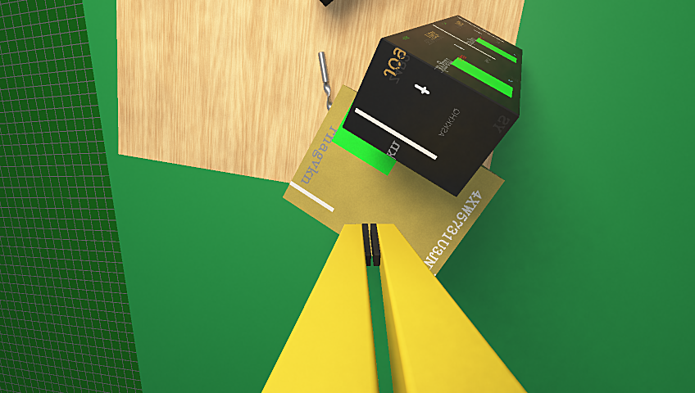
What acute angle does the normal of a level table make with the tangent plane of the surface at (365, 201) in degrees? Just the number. 90
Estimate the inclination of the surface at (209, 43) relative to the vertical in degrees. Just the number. 90
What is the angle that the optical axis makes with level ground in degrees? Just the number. 73
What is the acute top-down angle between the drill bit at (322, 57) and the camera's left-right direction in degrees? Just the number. 80
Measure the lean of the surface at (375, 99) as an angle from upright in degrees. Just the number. 69
